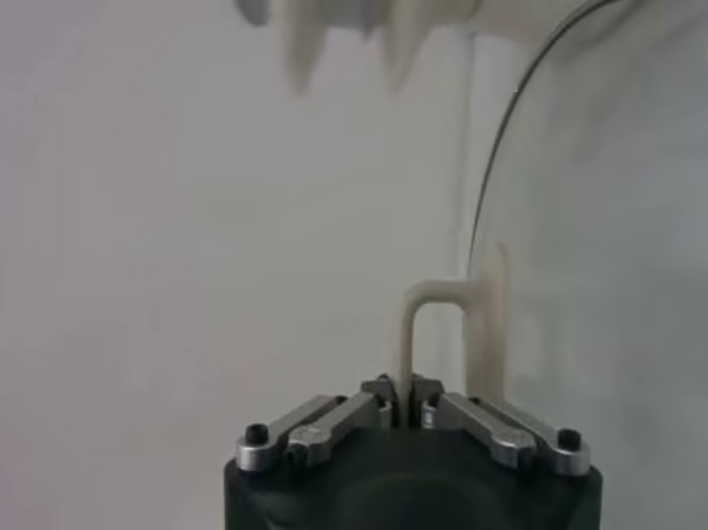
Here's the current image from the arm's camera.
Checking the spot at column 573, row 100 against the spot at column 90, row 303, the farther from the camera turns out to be the spot at column 90, row 303.
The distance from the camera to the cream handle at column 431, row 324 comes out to 23.4 inches.
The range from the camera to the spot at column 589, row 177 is 12.2 inches.
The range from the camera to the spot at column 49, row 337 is 23.5 inches.
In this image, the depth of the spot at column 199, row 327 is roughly 23.5 inches.
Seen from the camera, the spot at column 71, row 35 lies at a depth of 21.9 inches.
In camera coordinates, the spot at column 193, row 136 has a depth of 22.5 inches.
